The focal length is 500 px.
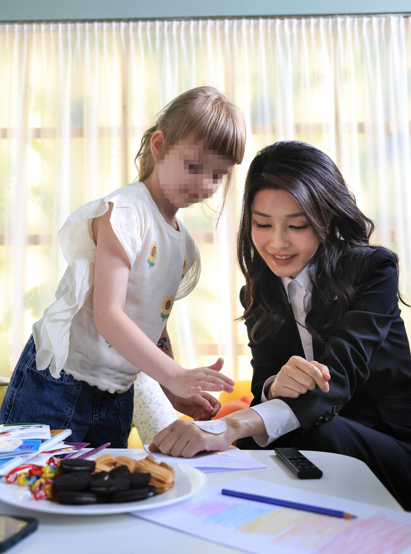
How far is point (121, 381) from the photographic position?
1121 mm

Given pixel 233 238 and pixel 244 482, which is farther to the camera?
pixel 233 238

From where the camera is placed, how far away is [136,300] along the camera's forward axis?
1.09 metres

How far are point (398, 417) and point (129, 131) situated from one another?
2.65m

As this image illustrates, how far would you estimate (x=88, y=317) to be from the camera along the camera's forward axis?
108cm

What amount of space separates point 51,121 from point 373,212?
87.1 inches

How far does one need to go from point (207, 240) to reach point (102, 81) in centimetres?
127

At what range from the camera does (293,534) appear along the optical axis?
1.58 feet

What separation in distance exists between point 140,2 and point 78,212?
2771mm

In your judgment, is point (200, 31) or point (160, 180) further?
point (200, 31)

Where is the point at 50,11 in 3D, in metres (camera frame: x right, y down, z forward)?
(-1.02, -1.74, 3.28)

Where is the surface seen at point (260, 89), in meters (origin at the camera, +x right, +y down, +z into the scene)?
(0.37, -1.24, 3.30)

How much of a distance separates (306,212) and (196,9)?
2.57 meters

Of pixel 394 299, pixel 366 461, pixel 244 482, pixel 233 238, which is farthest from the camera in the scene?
pixel 233 238

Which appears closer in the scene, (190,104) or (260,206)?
(190,104)

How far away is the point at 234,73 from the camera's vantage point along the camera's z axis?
3291 millimetres

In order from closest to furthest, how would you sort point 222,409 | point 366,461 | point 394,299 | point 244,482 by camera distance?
point 244,482 < point 366,461 < point 394,299 < point 222,409

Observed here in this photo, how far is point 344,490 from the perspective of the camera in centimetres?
62

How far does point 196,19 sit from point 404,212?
6.08 ft

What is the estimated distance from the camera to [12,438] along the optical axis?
717mm

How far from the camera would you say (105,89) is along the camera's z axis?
10.9 feet

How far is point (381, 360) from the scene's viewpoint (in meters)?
1.20

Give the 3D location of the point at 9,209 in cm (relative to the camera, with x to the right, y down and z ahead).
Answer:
(-131, -45, 332)
